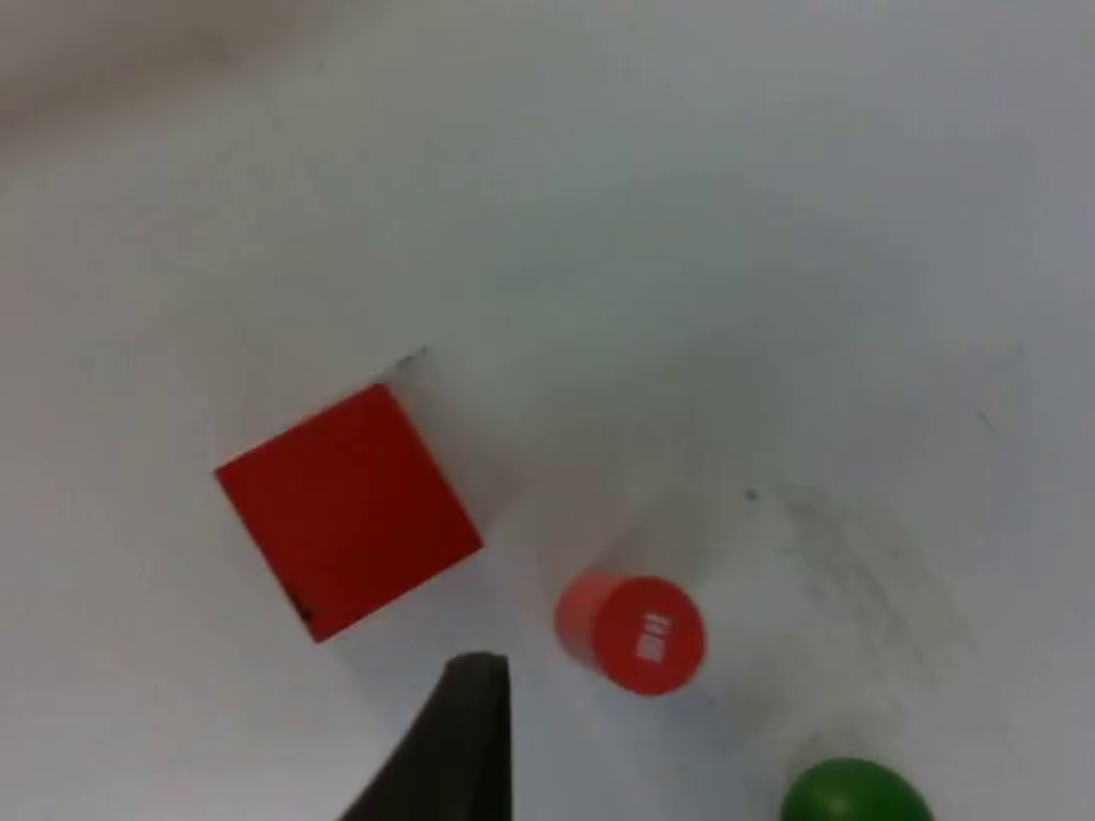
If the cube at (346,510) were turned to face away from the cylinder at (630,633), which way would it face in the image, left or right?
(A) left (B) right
A
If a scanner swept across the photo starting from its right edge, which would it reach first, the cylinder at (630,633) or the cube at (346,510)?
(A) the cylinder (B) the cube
A
